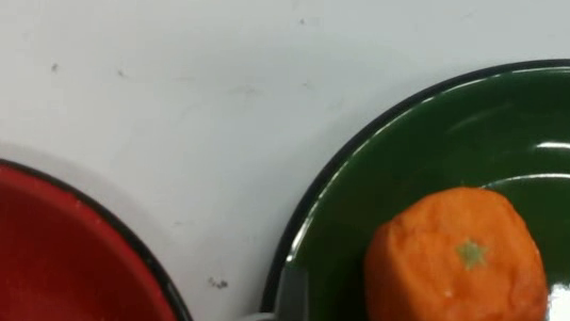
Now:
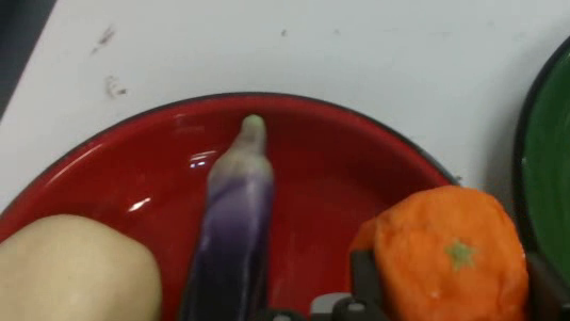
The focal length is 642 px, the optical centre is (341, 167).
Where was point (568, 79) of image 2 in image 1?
[364, 175]
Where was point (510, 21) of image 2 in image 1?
[331, 85]
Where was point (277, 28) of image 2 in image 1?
[49, 61]
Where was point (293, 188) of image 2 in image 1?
[7, 280]
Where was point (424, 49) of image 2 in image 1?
[222, 108]
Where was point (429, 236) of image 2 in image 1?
moved
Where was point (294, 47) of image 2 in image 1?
[64, 88]
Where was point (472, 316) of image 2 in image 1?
moved
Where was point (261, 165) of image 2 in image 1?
out of view
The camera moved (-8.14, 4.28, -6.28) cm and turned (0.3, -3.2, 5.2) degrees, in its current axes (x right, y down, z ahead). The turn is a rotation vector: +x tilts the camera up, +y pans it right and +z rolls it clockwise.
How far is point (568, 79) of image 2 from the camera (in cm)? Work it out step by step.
In image 1: (364, 175)
Lens distortion: small
Without the rotation = (364, 175) rotated by (-0.3, 3.2, -5.2) degrees = (401, 175)
Shift in x = 401 - 568 = -167 px
Pixels from centre = 401 - 341 = 60 px
Depth = (focal length · move right - pixels from centre · move ahead) / shift = (642 · (-8.14) - 60 · (-6.28)) / (-167) = (-5225.88 - (-376.8)) / (-167) = -4849.08 / (-167) = 29.0 cm
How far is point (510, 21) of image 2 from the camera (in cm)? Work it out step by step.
In image 1: (331, 85)
Lens distortion: small
Without the rotation = (331, 85) rotated by (-0.3, 3.2, -5.2) degrees = (360, 88)
Shift in x = 360 - 510 = -150 px
Pixels from centre = 360 - 341 = 19 px
Depth = (focal length · move right - pixels from centre · move ahead) / shift = (642 · (-8.14) - 19 · (-6.28)) / (-150) = (-5225.88 - (-119.32)) / (-150) = -5106.56 / (-150) = 34.0 cm
